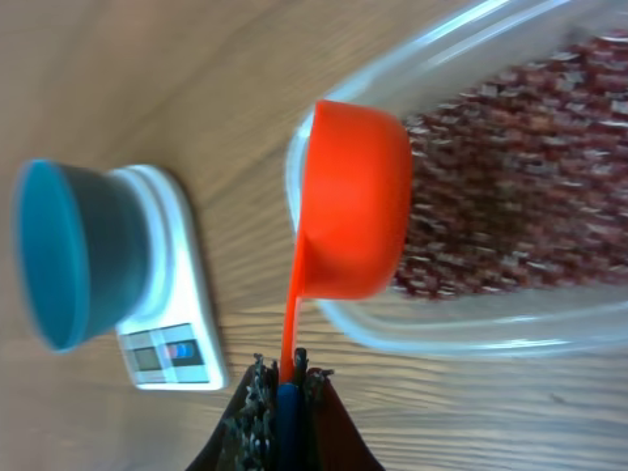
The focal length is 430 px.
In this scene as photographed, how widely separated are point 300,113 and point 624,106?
0.619ft

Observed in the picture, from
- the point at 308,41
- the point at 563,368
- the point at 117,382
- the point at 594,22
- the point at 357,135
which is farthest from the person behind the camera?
the point at 117,382

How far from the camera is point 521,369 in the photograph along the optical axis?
0.215 metres

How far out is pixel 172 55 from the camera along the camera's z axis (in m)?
0.390

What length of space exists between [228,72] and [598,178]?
0.898ft

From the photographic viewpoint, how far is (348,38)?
0.868 ft

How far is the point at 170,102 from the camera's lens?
0.397 meters

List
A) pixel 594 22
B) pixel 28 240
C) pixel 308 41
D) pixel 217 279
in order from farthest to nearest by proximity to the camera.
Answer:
pixel 28 240, pixel 217 279, pixel 308 41, pixel 594 22

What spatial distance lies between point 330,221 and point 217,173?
26.6 cm

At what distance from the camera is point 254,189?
1.084 feet

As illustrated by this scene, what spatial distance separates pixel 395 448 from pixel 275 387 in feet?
0.724

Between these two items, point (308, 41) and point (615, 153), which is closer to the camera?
point (615, 153)

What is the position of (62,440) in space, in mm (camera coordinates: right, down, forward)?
(-412, 335, 675)

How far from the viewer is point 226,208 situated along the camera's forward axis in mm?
355

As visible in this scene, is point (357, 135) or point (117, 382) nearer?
point (357, 135)

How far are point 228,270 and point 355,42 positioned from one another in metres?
0.204

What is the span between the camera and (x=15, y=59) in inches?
21.61

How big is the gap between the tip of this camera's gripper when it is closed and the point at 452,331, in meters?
0.089

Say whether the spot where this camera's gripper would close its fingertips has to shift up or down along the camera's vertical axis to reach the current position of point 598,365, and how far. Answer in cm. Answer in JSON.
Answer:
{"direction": "down", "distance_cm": 2.4}

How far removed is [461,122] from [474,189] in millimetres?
31

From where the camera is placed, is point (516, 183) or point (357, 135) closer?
point (357, 135)

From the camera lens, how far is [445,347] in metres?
0.160

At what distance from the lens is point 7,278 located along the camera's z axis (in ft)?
2.678

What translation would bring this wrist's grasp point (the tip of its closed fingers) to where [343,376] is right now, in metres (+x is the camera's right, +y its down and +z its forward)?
(0.023, 0.061, 0.194)

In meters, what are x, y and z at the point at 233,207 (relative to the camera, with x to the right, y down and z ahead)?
(-0.067, -0.023, 0.348)

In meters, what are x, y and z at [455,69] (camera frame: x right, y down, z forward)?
(0.062, -0.073, 0.187)

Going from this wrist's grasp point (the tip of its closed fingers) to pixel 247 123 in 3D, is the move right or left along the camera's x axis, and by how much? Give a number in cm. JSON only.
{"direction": "left", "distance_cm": 4.8}
